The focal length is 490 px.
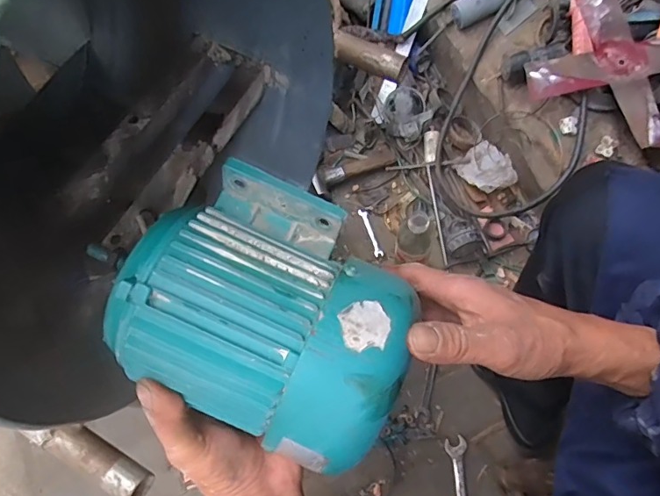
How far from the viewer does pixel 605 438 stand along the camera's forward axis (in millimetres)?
435

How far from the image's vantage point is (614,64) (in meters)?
0.84

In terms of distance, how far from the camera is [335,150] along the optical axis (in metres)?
1.11

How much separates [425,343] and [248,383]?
0.344 feet

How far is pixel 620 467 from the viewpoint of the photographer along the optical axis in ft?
1.37

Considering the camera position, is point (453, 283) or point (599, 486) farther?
point (599, 486)

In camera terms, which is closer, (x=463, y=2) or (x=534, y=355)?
(x=534, y=355)

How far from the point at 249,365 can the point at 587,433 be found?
0.35m

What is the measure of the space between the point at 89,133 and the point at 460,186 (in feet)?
2.28

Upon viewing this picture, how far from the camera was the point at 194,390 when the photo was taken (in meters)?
0.30

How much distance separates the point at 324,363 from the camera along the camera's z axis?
0.889 ft

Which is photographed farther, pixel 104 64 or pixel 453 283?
pixel 104 64

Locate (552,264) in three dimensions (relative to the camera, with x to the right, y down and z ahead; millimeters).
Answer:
(216, 16, 465)

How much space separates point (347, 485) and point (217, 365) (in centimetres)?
66.2

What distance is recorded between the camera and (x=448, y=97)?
112.2 centimetres

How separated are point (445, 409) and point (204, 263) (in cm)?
70.3

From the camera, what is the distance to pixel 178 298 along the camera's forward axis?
0.936 ft

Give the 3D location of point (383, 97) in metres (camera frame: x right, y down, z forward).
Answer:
(0.122, -0.335, 1.105)

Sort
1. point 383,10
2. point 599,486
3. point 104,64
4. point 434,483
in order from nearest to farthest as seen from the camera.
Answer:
point 599,486, point 104,64, point 434,483, point 383,10

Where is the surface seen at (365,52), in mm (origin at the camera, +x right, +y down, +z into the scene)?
(33, -180, 456)

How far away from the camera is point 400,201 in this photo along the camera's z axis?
1042 mm

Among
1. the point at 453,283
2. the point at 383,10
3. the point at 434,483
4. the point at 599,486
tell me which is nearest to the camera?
the point at 453,283

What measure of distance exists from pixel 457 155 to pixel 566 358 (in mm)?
806
